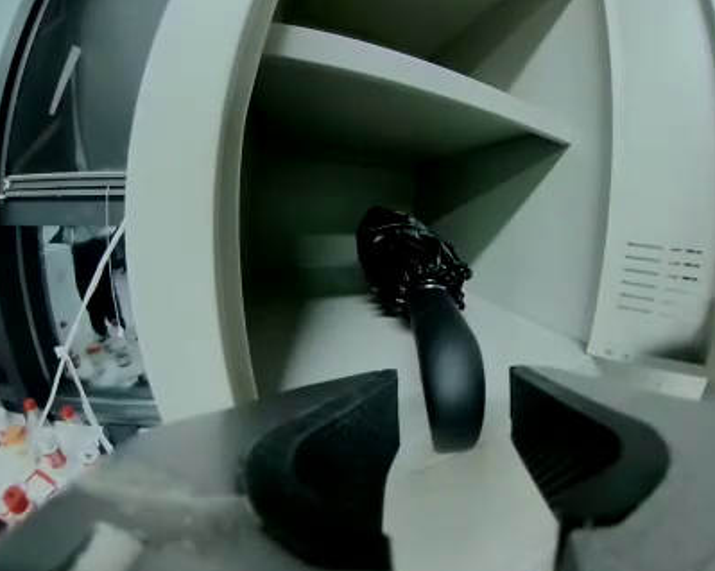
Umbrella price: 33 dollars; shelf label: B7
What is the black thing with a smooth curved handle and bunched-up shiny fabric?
It looks like a folded umbrella.
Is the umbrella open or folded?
Folded
Going by depth from the camera, is the spot at (380, 187) the nearer one relative to the umbrella @ (404, 260)? Answer yes or no.
no
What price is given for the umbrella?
33 dollars
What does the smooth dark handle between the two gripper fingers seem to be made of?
It seems to be made of black plastic.
